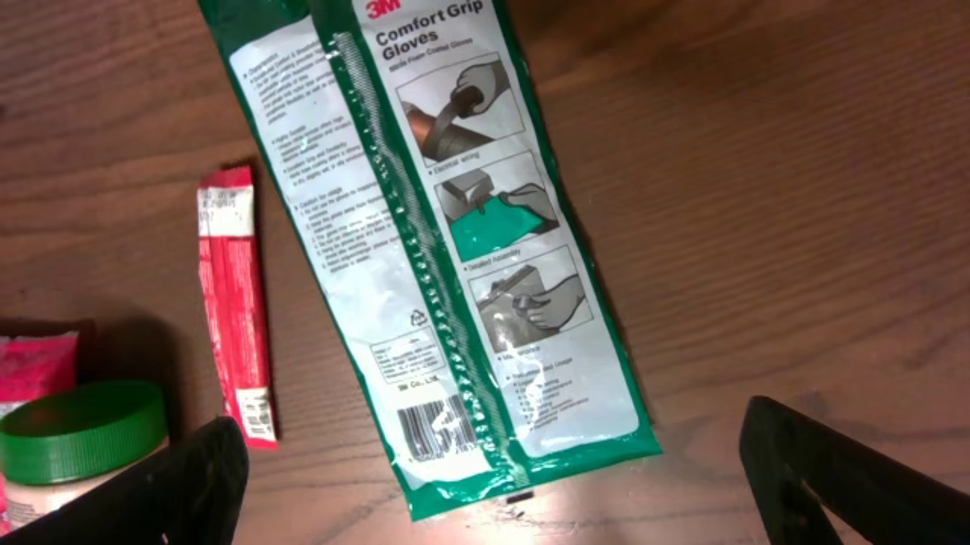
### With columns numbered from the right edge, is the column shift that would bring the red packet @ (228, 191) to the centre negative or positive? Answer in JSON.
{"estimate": "negative"}

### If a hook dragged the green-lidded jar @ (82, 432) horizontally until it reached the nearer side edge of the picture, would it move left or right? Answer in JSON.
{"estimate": "left"}

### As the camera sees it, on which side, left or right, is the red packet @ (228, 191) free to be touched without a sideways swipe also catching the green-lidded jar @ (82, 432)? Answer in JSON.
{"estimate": "right"}

